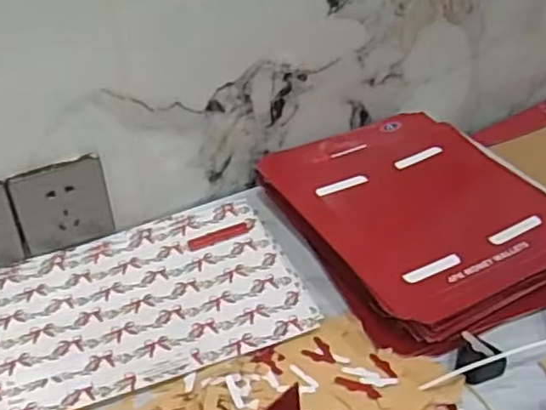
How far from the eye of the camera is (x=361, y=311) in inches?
23.00

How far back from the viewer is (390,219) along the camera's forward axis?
2.074 ft

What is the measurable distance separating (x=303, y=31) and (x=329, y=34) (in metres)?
0.033

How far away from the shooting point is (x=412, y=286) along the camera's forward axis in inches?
21.74

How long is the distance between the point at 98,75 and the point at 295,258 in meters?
0.250

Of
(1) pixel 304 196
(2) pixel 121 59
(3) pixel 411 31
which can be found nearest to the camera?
(2) pixel 121 59

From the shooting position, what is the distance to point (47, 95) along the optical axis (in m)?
0.570

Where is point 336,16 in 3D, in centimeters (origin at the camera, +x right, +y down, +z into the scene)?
(6.5, -19.1, 67.3)

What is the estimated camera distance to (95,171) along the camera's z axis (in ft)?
2.045

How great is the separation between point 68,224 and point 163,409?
217mm

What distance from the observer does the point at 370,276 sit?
566mm

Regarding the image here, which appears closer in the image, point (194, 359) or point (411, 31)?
point (194, 359)

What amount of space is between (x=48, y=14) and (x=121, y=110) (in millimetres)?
108

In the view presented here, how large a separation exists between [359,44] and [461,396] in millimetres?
373

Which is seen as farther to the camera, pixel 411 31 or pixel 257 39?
pixel 411 31

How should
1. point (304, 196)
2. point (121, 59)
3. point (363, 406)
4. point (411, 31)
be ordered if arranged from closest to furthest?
point (363, 406), point (121, 59), point (304, 196), point (411, 31)

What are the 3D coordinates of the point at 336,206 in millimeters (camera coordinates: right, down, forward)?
(61, 1, 637)

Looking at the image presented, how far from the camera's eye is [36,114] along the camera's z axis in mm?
573

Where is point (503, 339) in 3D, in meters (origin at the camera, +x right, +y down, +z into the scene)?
(0.186, 0.108, 0.545)

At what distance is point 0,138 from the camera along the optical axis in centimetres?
56.7

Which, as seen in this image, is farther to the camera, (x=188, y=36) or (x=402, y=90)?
(x=402, y=90)

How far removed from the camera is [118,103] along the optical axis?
60.4cm

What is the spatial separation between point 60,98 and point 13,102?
0.039m
